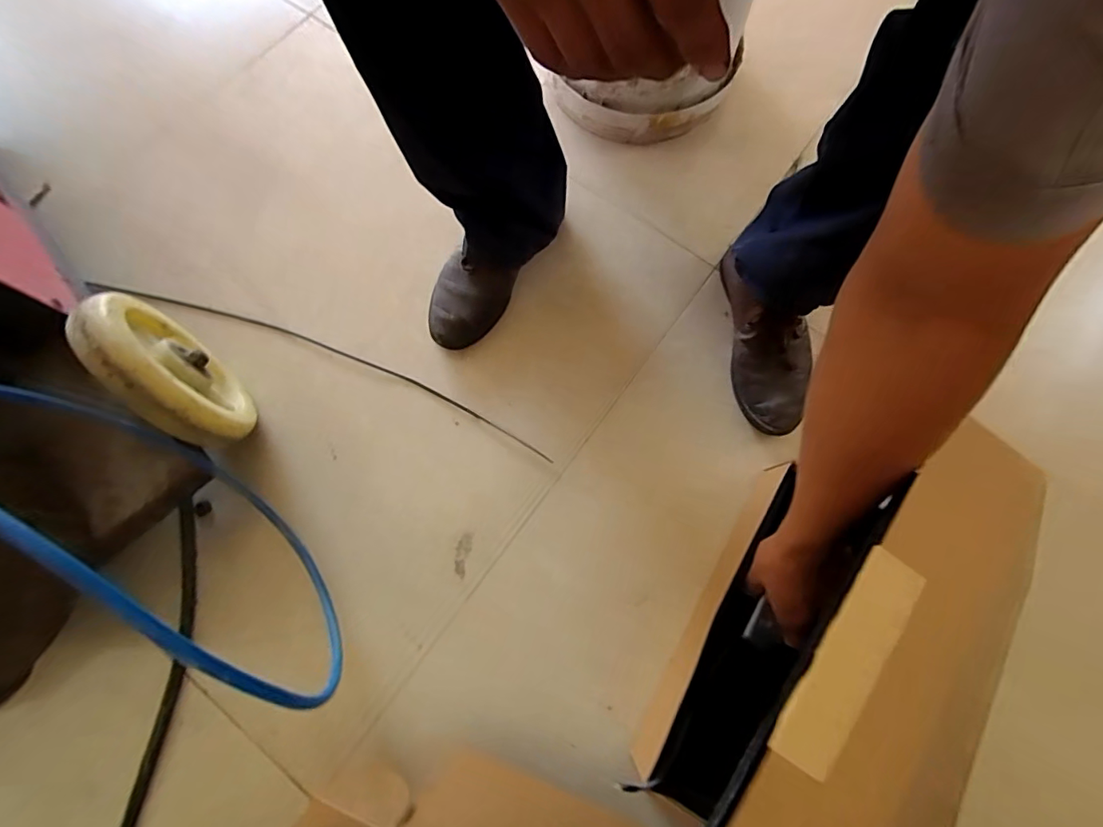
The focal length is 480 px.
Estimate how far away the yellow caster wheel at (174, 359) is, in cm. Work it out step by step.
Edges: (79, 302), (241, 440)
Actual span ≈ 23.1 cm
Span in pixels = √((241 - 79)² + (440 - 302)²) = 213 px
Depth = focal length · actual span / span in pixels = 480 · 23.1 / 213 = 52.1 cm
